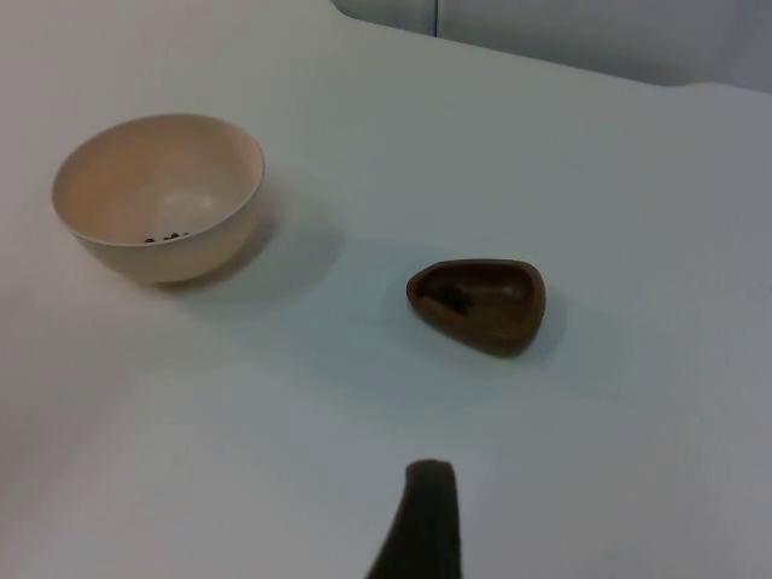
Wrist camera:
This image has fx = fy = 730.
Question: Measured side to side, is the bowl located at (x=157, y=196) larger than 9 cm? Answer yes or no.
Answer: Yes.

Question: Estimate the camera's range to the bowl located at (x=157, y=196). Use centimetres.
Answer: Estimated at 58.2 cm.

